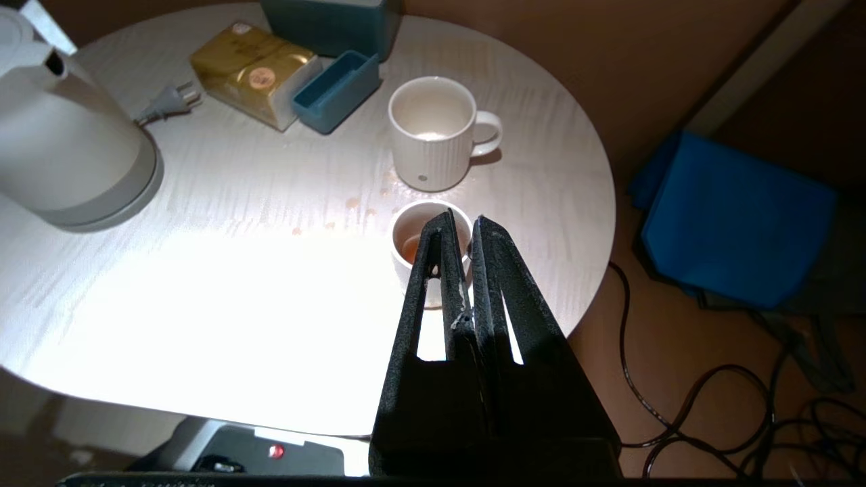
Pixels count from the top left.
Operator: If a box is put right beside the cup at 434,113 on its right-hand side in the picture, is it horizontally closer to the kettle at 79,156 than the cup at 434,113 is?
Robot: no
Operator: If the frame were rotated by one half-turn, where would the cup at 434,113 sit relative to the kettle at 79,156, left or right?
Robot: left
